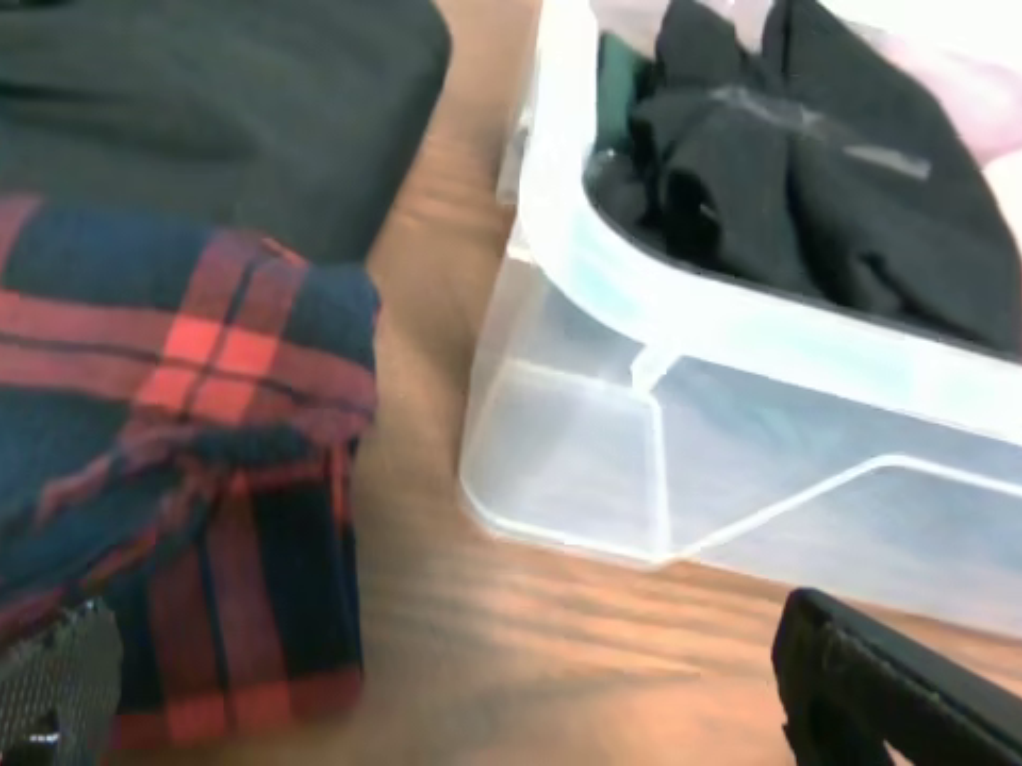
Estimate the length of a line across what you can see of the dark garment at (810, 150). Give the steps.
Actual size ≈ 13.2 cm
Endpoints: (640, 96), (997, 209)
Size in pixels = sqrt((997 - 640)^2 + (209 - 96)^2) = 374 px
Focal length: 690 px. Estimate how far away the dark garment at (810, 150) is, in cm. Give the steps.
Distance from the camera = focal length * actual size / size in pixels = 690 * 13.2 / 374 = 24.4 cm
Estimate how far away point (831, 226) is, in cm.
21.0
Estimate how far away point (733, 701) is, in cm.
22.3
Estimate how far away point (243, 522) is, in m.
0.180
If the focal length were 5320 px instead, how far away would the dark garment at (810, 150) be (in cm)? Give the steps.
Distance from the camera = focal length * actual size / size in pixels = 5320 * 13.2 / 374 = 187.8 cm
